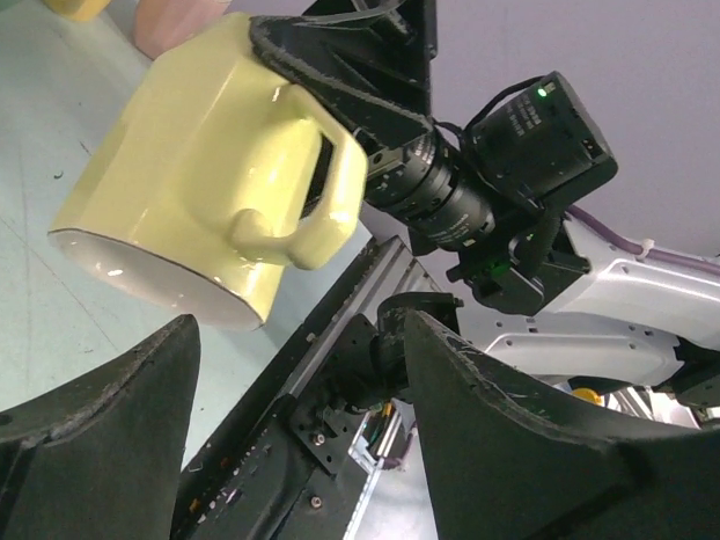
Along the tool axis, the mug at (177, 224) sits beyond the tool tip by 1.0 in.
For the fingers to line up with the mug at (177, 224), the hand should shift 1.5 in to the left.
